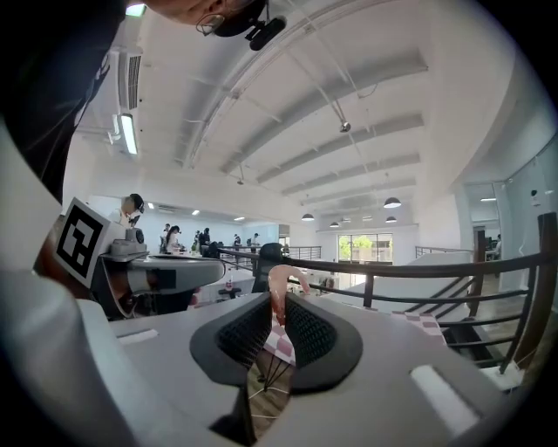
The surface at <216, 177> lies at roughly 4.154 metres from the camera.
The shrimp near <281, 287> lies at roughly 0.092 metres from the camera.
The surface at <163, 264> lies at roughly 0.098 metres from the camera.
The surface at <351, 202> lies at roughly 5.660 metres from the camera.
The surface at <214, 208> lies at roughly 4.116 metres from the camera.
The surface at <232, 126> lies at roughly 2.376 metres from the camera.
